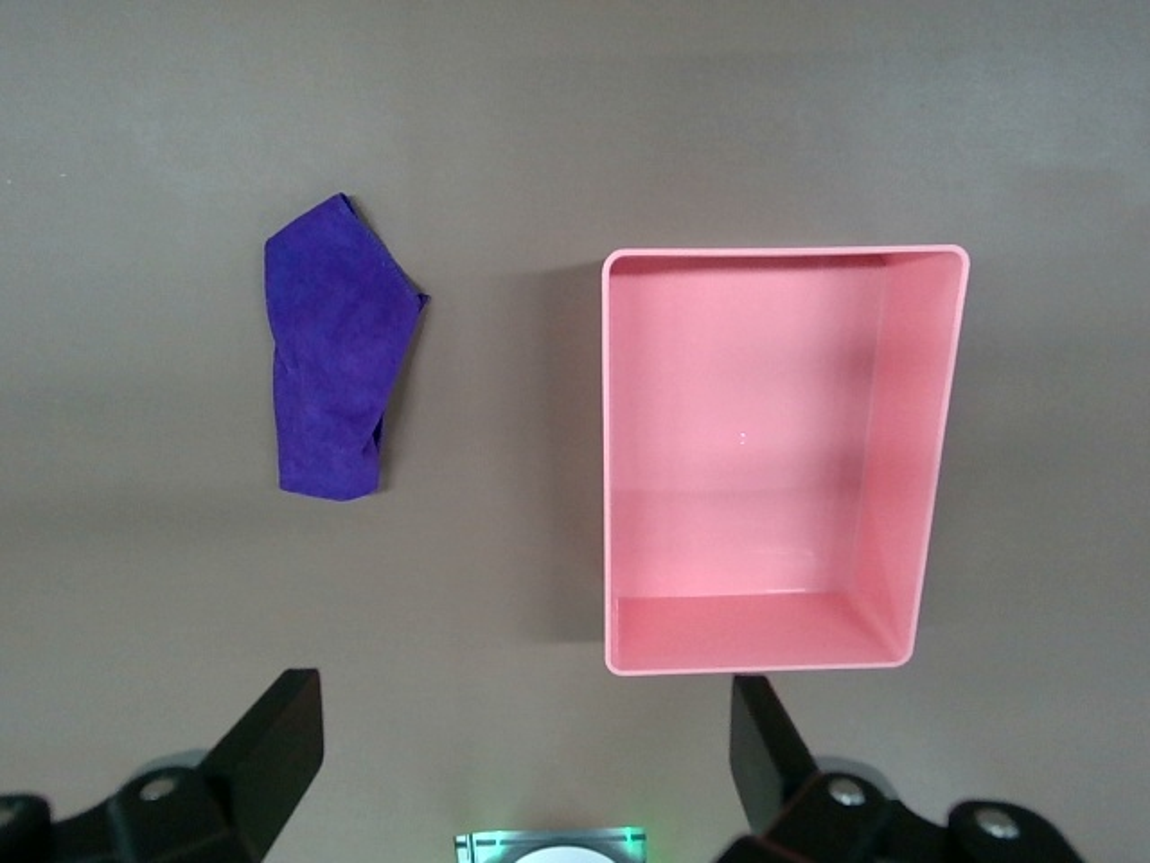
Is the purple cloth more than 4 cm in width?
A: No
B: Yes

B

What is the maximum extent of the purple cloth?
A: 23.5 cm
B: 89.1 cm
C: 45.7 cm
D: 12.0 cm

A

